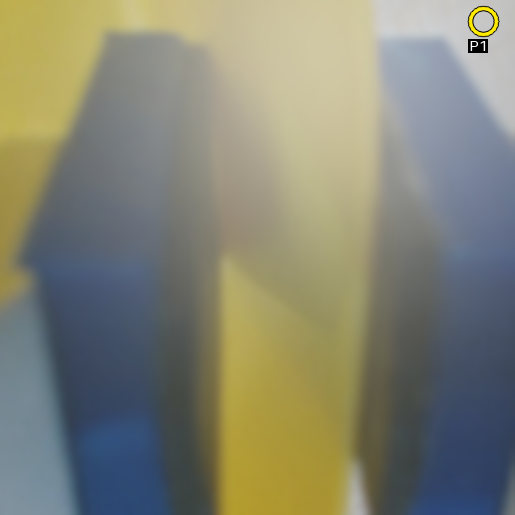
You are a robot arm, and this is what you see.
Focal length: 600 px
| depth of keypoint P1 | 15.9 centimeters |
